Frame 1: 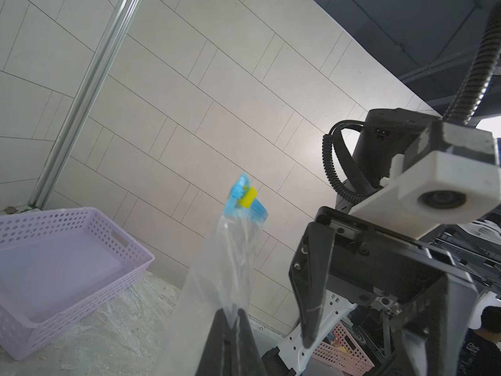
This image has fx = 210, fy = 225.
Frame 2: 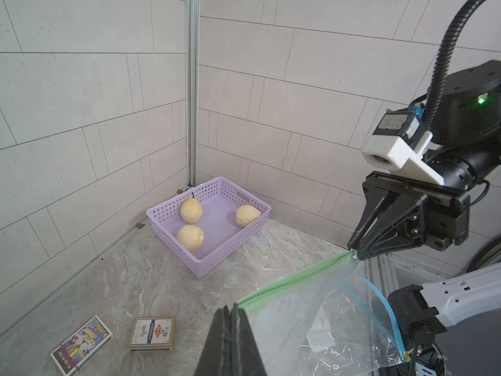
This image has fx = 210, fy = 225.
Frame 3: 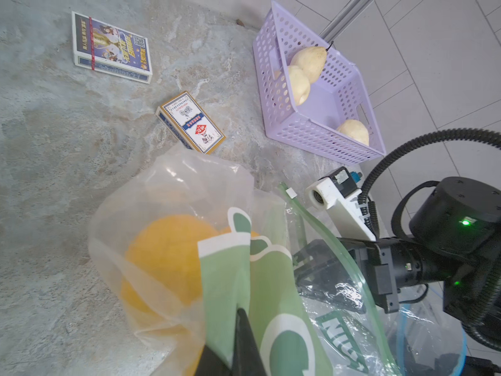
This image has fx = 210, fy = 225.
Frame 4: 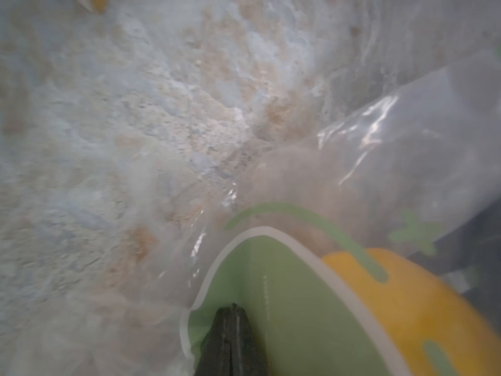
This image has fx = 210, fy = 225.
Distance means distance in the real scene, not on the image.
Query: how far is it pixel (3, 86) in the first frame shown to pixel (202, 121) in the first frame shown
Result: ~0.422 m.
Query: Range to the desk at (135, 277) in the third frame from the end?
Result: ~0.516 m.
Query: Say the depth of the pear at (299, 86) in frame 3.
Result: ~0.412 m.
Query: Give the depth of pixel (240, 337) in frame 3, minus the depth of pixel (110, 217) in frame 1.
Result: -0.572 m.
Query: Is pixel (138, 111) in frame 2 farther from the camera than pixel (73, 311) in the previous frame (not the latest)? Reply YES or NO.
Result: YES.
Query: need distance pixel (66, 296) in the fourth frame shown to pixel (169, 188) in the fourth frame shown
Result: ~0.057 m.
